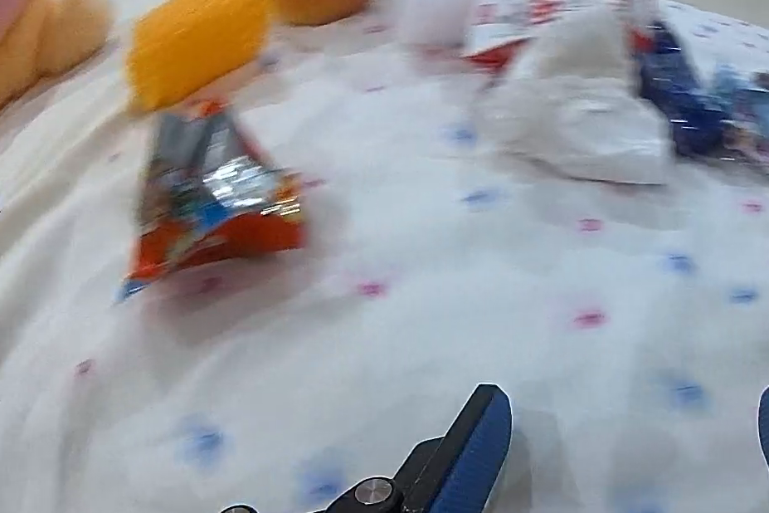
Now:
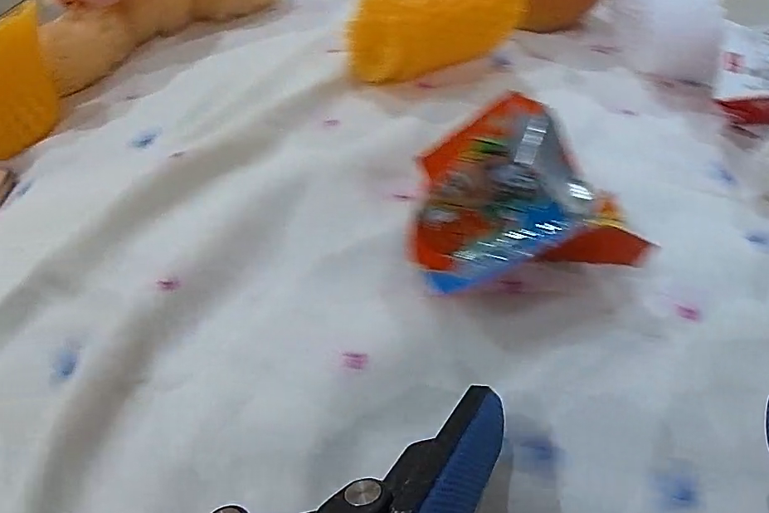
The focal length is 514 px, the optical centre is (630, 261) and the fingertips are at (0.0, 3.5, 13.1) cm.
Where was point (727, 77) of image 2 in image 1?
[477, 31]
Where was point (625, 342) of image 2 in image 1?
[294, 327]
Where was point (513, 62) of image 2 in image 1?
[280, 61]
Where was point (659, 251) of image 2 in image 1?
[356, 227]
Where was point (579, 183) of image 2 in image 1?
[265, 173]
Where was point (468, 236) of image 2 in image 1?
[169, 243]
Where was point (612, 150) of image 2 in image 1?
[345, 131]
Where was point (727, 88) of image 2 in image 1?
[477, 42]
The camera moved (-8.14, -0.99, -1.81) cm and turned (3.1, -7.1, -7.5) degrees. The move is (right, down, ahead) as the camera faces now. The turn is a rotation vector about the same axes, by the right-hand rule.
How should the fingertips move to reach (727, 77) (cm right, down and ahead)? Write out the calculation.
Same point in image 1: (477, 31)
Lens distortion: too large to triangulate
Estimated depth ≈ 25.4 cm
Right of the camera ≈ 5.1 cm
Down from the camera ≈ -9.6 cm
Offset = (right, down, depth) - fingertips = (5.1, -9.6, 25.4) - (0.0, 3.5, 13.1) = (5.1, -13.1, 12.3) cm
Between the fingers? no
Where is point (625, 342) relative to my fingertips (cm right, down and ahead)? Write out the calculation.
Same point in image 1: (294, 327)
Lens distortion: too large to triangulate
Estimated depth ≈ 15.3 cm
Right of the camera = (x - centre x) * depth / focal length = (625 - 630) * 15.3 / 514 = -0.1 cm
Down from the camera = (y - centre y) * depth / focal length = (342 - 261) * 15.3 / 514 = 2.4 cm
Offset = (right, down, depth) - fingertips = (-0.1, 2.4, 15.3) - (0.0, 3.5, 13.1) = (-0.1, -1.1, 2.2) cm
Between the fingers? no
